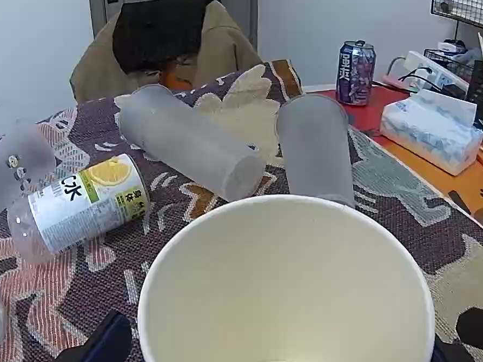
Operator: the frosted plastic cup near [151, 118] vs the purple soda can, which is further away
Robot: the purple soda can
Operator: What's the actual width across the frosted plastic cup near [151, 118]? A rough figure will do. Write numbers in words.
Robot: three inches
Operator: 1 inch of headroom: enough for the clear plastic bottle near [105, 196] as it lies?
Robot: no
